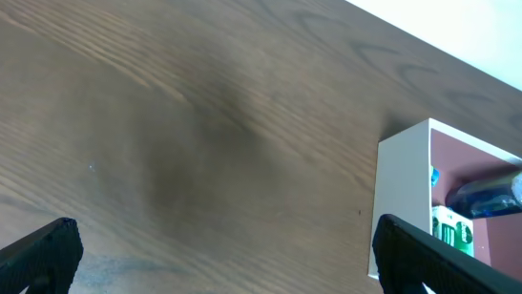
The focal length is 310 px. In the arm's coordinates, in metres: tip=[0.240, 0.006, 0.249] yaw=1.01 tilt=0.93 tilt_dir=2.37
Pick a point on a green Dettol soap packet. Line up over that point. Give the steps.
Green Dettol soap packet: pixel (451, 226)
Spot straight below the gripper: (149, 258)
Gap right in the image ≈ 0.377 m
Gap up in the image ≈ 0.041 m
Image right, in the arm's axes = (cos(yaw), sin(yaw)) = (cos(1.01), sin(1.01)) = (0.532, 0.847)
Image up, in the arm's axes = (-sin(yaw), cos(yaw)) = (-0.847, 0.532)
Move = gap right × image right + gap up × image up = 0.377 × (0.532, 0.847) + 0.041 × (-0.847, 0.532) = (0.166, 0.341) m
New position = tip + move = (0.240, 0.006) + (0.166, 0.341) = (0.406, 0.347) m
Distance to move = √(0.166² + 0.341²) = 0.379 m
Lined up before the move (within 0.02 m)? 0.379 ≥ 0.02, so no
